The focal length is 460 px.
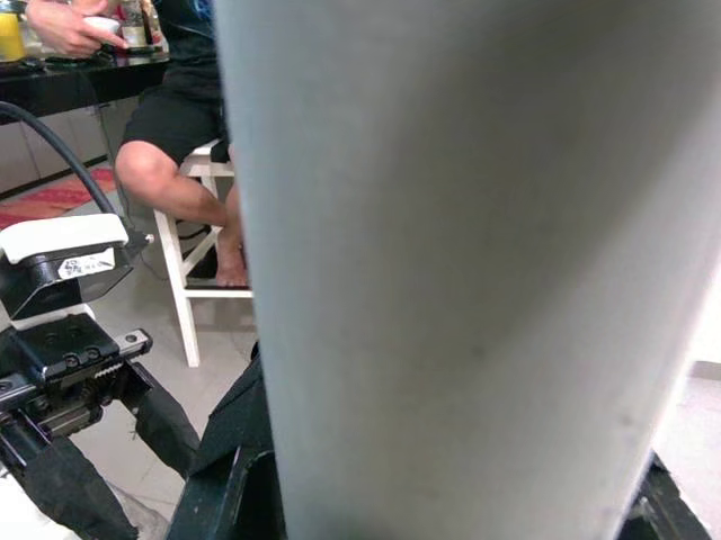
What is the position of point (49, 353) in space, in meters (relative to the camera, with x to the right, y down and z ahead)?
(-0.152, 0.042, 0.218)

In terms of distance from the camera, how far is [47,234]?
19.9 centimetres

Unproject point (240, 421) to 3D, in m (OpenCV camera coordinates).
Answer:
(-0.019, 0.024, 0.070)

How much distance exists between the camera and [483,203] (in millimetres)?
44

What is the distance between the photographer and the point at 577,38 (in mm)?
40

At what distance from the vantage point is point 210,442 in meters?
0.072

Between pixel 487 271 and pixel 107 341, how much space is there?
24.8 centimetres

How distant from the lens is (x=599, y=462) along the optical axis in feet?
0.181

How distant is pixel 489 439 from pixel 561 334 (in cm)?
1.5

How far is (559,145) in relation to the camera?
0.139ft

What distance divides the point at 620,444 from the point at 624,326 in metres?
0.017

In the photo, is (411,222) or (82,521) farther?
(82,521)

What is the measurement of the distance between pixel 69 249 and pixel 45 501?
106 mm

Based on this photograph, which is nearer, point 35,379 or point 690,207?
point 690,207

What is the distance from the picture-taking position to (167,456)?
0.238m

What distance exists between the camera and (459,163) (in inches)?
1.70

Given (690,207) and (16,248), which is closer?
(690,207)

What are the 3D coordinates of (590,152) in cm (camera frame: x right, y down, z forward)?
(2.1, -1.1, 4.2)

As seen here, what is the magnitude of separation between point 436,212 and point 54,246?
209mm

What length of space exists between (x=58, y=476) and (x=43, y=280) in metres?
0.085

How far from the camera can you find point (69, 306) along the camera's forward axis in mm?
229
